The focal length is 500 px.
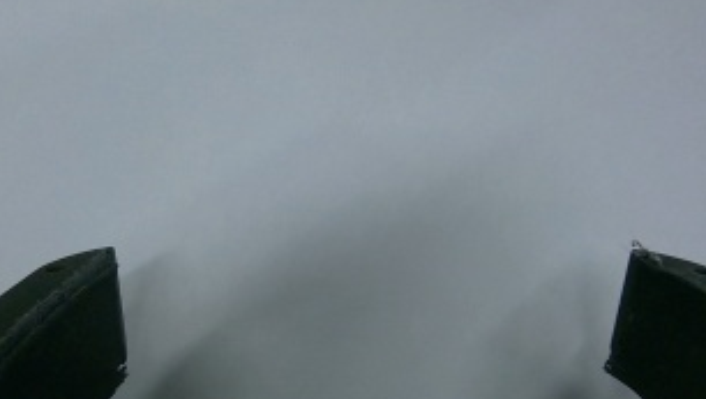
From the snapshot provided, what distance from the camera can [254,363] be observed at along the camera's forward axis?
0.109 metres

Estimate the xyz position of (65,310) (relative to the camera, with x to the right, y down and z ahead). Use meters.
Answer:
(-0.041, 0.016, 0.069)

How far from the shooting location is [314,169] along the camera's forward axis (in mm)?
135

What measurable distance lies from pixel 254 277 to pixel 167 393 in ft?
0.106

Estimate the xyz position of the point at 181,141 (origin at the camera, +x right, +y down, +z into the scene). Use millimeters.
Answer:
(-48, -16, 138)

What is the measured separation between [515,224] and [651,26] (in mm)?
85

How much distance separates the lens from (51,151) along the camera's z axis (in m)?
0.136

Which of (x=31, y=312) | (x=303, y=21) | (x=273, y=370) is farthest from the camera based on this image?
(x=303, y=21)

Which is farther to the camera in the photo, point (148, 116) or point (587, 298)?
point (148, 116)

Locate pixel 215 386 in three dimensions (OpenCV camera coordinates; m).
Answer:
(-0.030, 0.041, 0.107)

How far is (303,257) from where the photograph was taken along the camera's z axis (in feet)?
0.401

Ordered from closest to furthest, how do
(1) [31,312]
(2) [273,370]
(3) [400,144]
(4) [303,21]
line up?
(1) [31,312], (2) [273,370], (3) [400,144], (4) [303,21]

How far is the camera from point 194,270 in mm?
120

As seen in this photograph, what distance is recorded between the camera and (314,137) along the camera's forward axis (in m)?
0.140

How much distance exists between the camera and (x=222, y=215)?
0.127 metres

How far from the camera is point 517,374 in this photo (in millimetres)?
109

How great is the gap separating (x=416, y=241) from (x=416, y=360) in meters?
0.030

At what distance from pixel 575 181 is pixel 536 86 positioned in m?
0.032

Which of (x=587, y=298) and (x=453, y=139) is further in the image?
(x=453, y=139)

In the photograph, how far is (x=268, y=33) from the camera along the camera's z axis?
0.519 feet

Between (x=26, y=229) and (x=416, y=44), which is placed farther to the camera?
(x=416, y=44)

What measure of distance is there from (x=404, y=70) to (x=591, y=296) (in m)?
0.080
